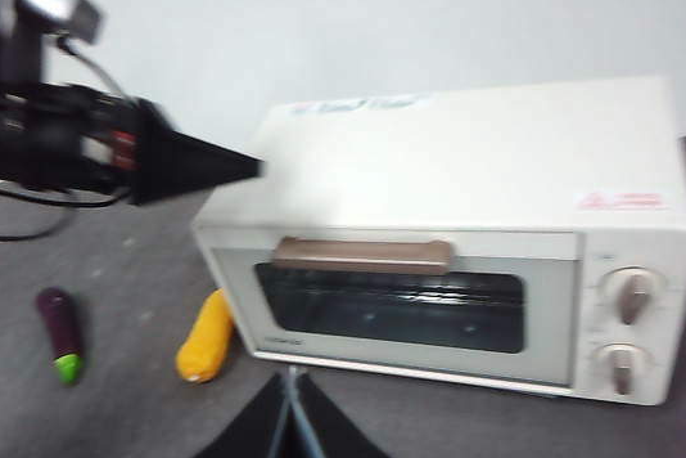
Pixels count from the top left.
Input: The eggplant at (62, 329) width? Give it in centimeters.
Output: I'd say 3.6 cm.
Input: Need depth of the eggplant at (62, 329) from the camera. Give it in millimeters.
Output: I'd say 693 mm.
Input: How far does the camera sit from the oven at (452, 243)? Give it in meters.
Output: It's about 0.407 m away.
